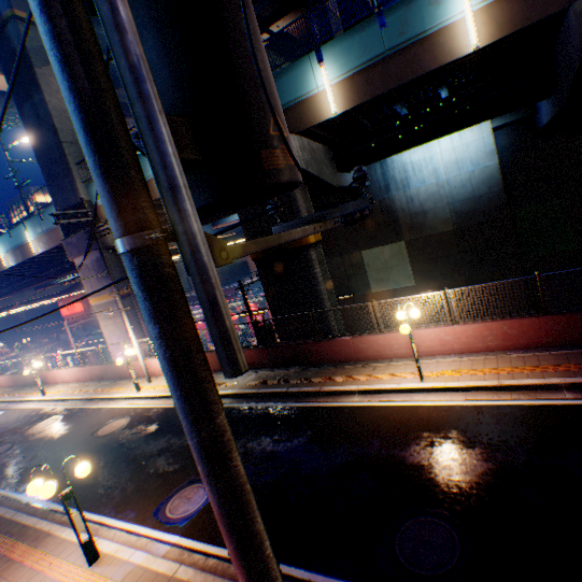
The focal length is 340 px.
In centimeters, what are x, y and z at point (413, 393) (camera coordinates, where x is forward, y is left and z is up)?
(1024, -369, -302)

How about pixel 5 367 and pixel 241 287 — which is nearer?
pixel 241 287

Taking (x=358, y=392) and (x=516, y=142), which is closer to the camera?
(x=358, y=392)

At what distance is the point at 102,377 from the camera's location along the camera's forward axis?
2237 centimetres

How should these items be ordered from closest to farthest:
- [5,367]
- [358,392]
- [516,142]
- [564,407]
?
[564,407] < [358,392] < [516,142] < [5,367]

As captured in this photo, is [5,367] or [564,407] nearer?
[564,407]

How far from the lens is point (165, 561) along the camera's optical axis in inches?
276

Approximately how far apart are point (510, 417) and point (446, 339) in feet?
11.7

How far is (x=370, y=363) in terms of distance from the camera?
12713mm

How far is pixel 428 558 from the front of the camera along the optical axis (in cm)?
556

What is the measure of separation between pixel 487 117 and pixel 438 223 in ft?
23.1

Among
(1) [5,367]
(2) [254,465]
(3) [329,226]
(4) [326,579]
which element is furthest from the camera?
(1) [5,367]

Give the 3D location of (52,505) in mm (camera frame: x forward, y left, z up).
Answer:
(10686, 6926, -6204)

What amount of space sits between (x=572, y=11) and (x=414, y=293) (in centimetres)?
1569

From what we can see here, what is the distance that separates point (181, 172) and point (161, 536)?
29.6 feet

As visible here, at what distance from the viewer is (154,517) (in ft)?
28.4

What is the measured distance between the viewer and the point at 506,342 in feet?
34.1

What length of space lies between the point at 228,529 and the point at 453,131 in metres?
18.1

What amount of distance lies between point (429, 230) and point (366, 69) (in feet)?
37.3

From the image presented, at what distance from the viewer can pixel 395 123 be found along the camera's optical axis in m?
15.0

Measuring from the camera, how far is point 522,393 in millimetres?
8644

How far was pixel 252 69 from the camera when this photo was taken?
75.5 inches

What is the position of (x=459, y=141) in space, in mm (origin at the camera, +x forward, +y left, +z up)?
(18752, -9632, 8540)
